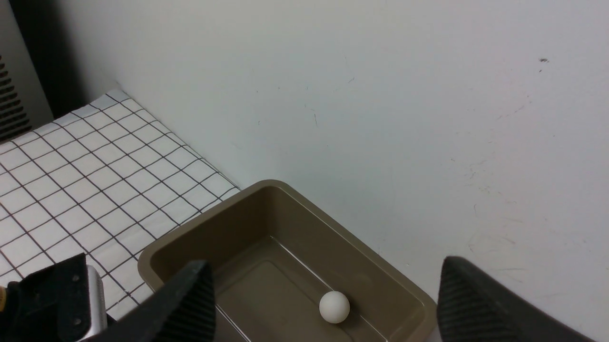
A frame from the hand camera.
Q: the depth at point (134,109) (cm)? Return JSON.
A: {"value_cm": 86.1}
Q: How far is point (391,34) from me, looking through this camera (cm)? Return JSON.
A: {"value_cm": 38.4}
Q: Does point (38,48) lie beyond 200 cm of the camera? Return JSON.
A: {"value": false}
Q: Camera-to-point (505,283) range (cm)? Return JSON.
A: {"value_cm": 42.5}
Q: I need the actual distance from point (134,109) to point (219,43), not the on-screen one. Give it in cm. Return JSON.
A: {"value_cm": 36.3}
